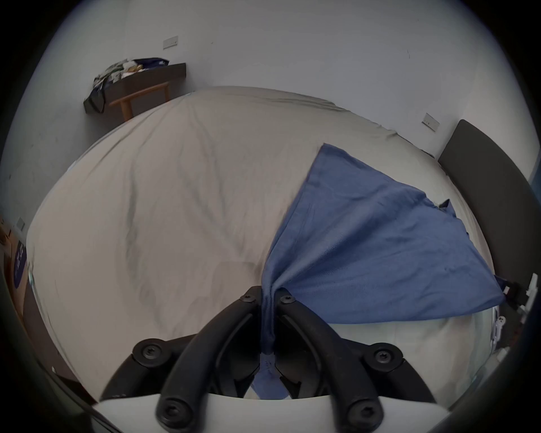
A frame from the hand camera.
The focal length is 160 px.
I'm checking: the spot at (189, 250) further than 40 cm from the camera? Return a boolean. false
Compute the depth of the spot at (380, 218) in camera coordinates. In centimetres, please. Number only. 21.8
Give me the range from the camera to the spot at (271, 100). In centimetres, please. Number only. 67.6
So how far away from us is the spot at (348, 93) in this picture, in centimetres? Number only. 79.8
